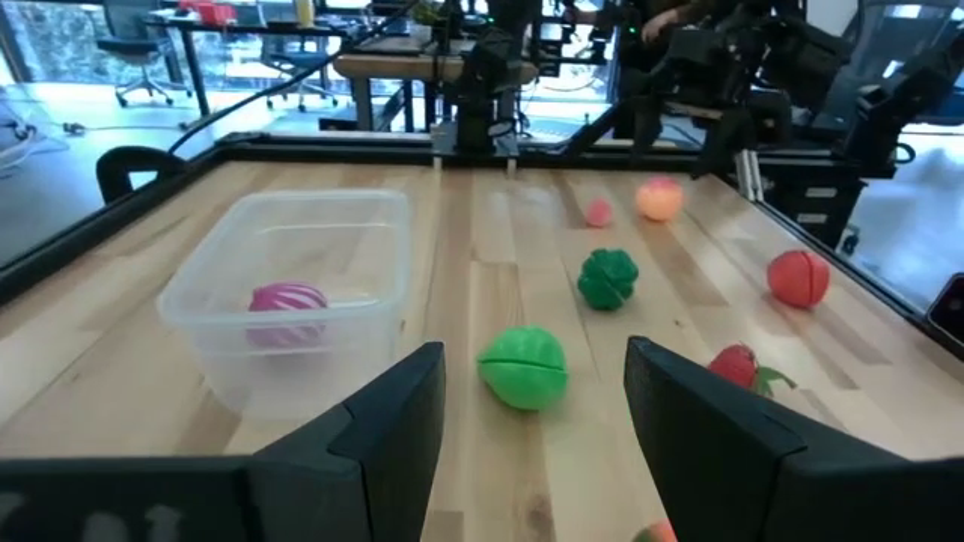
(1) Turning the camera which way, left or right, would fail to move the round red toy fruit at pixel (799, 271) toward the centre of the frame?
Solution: left
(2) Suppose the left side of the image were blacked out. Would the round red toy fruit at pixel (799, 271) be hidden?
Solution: no
